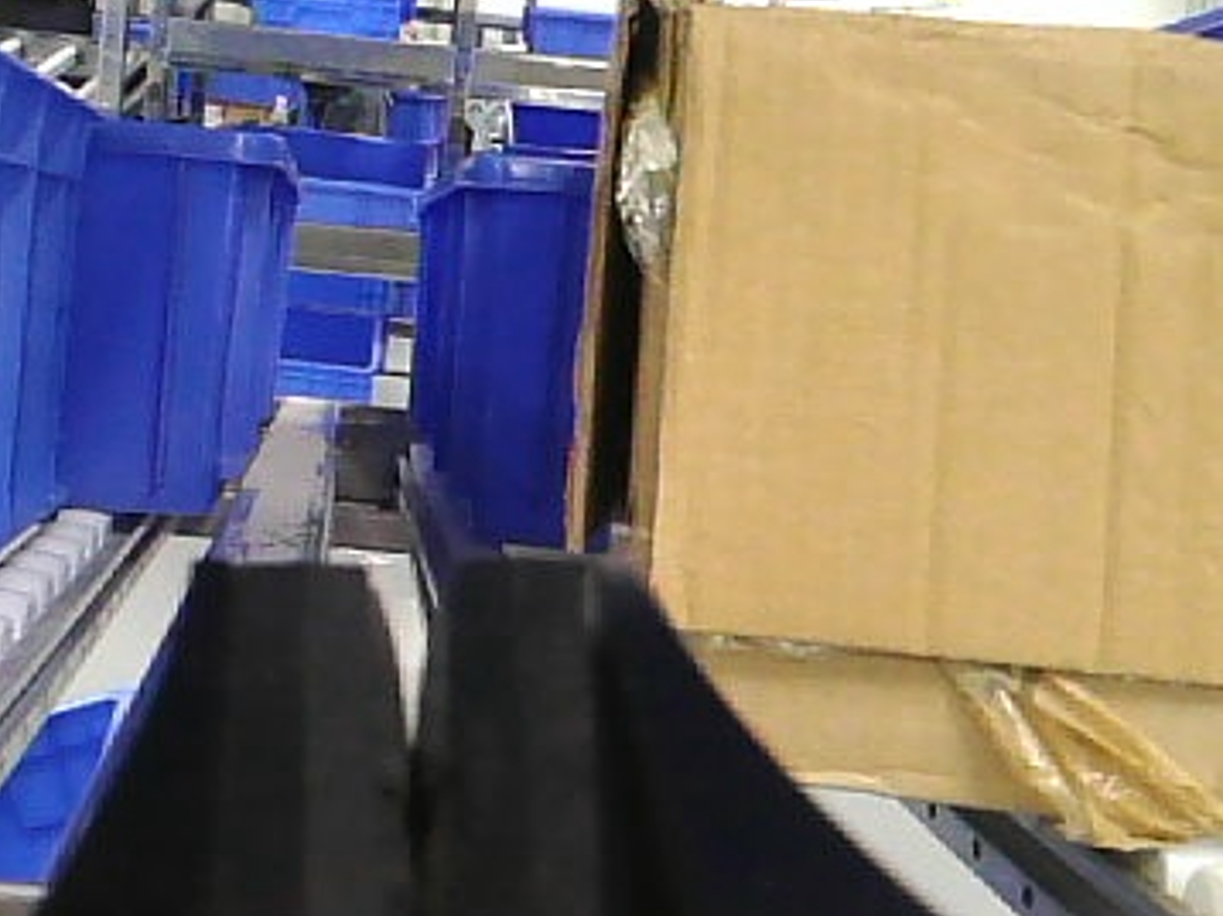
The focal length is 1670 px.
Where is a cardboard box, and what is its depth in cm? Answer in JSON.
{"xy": [1050, 357], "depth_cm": 40.8}
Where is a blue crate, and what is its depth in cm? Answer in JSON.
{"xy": [186, 203], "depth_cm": 73.3}
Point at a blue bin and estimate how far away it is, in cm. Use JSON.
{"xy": [503, 244], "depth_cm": 74.4}
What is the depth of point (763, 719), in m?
0.41
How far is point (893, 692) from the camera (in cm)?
40.8
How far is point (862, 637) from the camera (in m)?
0.40
